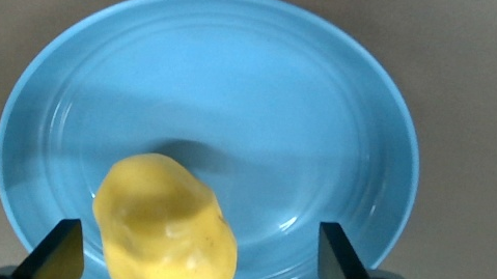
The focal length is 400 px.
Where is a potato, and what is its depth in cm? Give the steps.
Position in the image: (169, 248)
Edges: (103, 254), (229, 226)
Size in pixels = √((229 − 103)² + (254 − 226)²) = 129 px
Actual size ≈ 5.7 cm
Depth = focal length × actual size / size in pixels = 400 × 5.7 / 129 = 17.7 cm
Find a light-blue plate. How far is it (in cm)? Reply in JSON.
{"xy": [312, 105], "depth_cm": 19.0}
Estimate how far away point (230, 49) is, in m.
0.18
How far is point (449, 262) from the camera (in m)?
0.23
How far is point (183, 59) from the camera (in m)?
0.18
